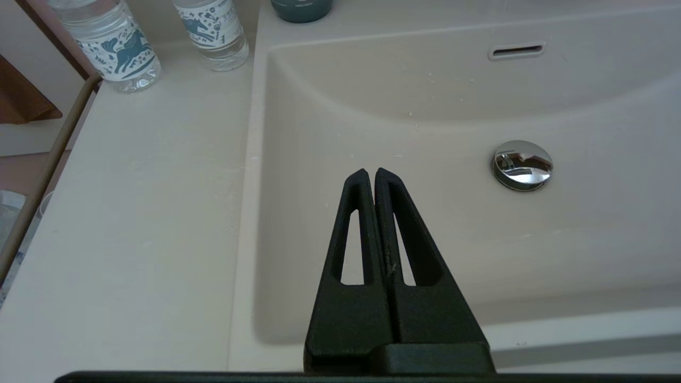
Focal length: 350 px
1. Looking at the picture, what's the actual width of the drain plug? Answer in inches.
2.6 in
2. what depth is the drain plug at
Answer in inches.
16.3 in
